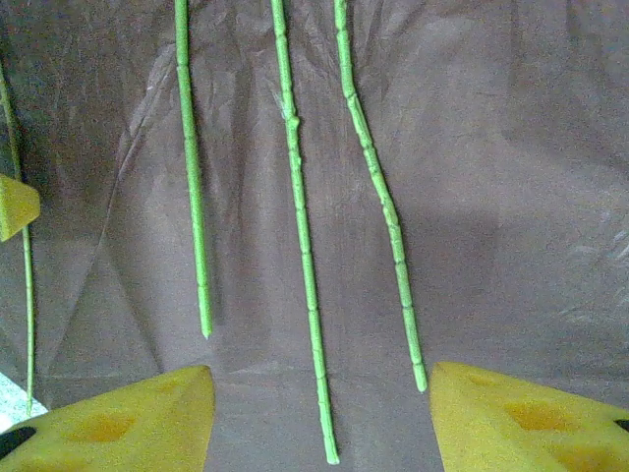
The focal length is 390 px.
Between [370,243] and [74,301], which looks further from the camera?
[74,301]

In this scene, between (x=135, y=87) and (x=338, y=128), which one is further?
(x=135, y=87)

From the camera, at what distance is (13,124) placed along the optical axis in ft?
0.739

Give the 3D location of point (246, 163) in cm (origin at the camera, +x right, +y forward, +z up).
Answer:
(-3.6, 19.2, 3.6)

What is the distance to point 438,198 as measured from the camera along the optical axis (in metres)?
0.171

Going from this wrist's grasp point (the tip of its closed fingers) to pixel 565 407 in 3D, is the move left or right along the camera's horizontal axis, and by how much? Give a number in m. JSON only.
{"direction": "right", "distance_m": 0.043}

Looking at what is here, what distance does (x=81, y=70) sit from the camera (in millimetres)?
205

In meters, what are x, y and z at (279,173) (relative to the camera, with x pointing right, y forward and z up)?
(-0.018, 0.188, 0.030)

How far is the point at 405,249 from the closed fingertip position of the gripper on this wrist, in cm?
10.0

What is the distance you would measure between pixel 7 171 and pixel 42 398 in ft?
0.533

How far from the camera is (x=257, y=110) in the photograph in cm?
18.4

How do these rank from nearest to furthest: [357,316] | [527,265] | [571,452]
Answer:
[571,452], [527,265], [357,316]

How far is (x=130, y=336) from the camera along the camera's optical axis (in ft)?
0.780

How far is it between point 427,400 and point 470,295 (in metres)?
0.061

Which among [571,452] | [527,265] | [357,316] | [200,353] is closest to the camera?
[571,452]

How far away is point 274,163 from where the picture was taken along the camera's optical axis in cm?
18.8

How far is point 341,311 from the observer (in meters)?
0.195

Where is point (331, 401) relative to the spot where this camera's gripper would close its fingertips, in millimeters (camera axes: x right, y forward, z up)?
(7, 116, -55)

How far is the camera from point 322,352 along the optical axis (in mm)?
203

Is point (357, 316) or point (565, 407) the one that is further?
point (357, 316)

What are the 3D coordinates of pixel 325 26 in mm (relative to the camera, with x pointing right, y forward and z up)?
(4, 167, 92)

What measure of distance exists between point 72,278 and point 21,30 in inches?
5.65

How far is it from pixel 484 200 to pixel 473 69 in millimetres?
54

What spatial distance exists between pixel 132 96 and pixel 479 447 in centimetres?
21.4

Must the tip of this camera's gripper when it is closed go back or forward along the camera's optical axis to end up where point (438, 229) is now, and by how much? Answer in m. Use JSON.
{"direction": "forward", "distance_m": 0.080}

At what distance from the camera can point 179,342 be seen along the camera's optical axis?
0.749ft

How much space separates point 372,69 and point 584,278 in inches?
5.02
